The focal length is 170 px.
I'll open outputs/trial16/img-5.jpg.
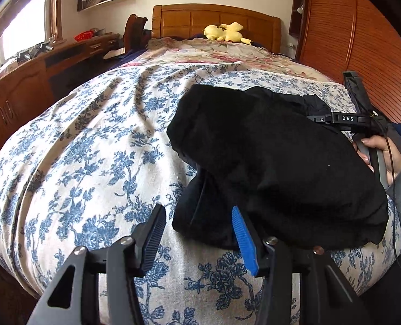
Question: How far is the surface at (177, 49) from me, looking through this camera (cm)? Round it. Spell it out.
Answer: One hundred three centimetres

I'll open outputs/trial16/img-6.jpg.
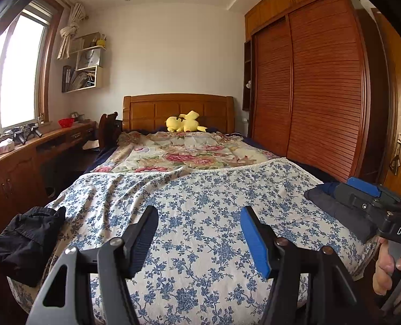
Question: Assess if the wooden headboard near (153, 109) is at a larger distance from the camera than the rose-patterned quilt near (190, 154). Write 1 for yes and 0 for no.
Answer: 1

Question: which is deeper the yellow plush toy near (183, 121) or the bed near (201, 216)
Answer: The yellow plush toy

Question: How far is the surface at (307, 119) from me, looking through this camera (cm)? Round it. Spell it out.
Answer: One hundred centimetres

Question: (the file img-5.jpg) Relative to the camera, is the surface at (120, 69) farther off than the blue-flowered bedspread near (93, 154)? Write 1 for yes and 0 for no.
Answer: 1

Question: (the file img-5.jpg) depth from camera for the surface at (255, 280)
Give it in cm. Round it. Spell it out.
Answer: Nine centimetres

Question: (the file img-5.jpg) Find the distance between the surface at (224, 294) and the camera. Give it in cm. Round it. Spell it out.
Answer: Nine centimetres

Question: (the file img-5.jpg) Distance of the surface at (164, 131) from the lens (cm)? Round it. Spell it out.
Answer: Twenty-six centimetres

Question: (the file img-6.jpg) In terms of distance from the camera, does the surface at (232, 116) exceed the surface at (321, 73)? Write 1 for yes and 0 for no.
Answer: 1

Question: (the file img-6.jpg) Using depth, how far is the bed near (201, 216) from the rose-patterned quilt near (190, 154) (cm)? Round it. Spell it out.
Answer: Seventy-nine centimetres

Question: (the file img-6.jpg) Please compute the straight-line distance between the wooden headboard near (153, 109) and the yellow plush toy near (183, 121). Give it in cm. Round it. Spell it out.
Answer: Forty-four centimetres

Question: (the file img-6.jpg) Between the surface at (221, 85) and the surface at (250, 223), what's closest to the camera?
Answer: The surface at (250, 223)

